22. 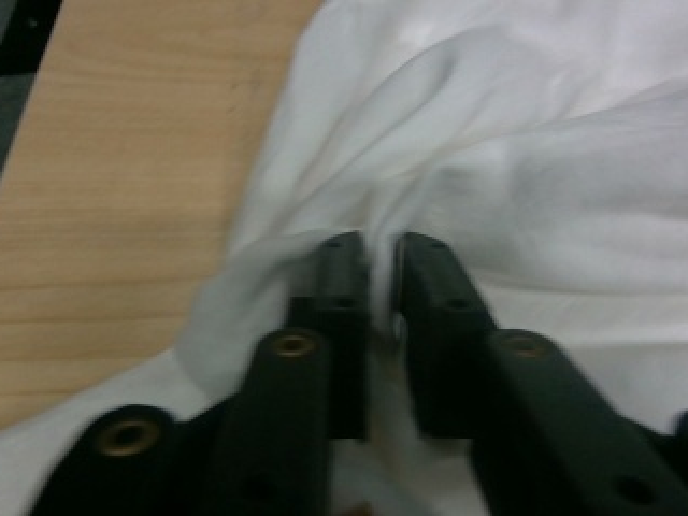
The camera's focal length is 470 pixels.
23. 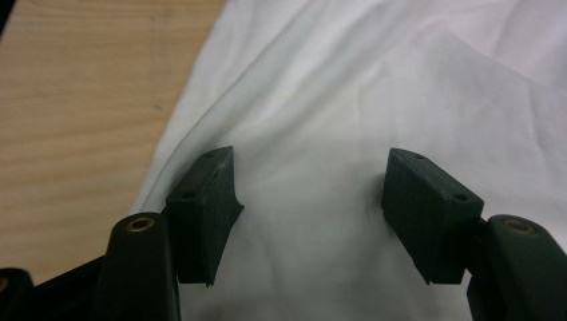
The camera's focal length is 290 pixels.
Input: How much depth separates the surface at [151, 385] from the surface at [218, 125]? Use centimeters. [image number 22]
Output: 5.4 cm.
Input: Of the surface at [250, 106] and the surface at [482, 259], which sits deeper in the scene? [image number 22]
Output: The surface at [250, 106].
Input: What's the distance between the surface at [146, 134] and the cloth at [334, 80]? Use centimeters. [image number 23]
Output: 8.8 cm.
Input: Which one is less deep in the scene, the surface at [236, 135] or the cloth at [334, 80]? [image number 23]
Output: The surface at [236, 135].
